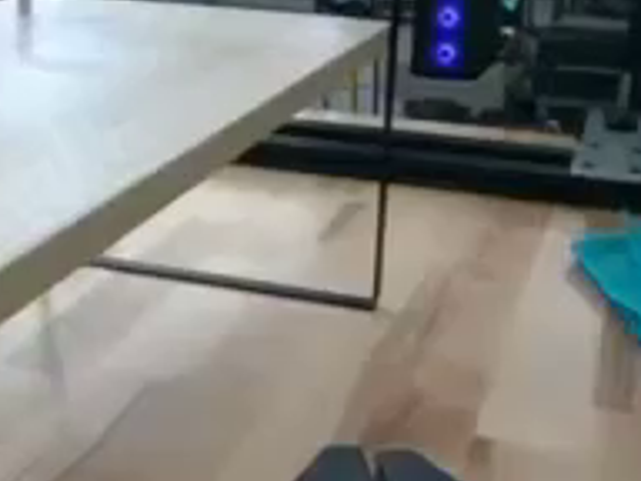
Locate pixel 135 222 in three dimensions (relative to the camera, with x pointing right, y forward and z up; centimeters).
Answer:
(-5.2, 30.1, 0.5)

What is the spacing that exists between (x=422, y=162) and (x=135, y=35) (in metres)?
0.34

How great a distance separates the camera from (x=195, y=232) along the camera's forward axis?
27.04 inches

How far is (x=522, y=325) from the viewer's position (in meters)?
0.57

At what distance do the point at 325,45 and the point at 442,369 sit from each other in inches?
6.39

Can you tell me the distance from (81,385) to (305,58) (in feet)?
0.59

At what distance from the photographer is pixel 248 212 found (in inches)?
28.39

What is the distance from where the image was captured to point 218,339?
54.5cm

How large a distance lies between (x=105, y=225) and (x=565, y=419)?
0.902ft

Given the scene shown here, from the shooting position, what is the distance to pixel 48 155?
32.3 cm

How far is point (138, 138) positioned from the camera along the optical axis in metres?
0.34

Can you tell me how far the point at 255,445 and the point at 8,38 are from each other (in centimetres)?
21.5

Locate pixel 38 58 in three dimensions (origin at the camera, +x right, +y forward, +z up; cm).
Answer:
(-11.7, 44.8, 7.5)

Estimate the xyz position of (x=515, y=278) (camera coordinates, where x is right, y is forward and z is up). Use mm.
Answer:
(111, 629, -23)

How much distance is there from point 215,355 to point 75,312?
0.294 ft

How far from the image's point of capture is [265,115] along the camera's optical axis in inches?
15.51

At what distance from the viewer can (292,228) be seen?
2.265 feet

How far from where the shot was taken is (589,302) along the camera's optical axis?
60.3cm
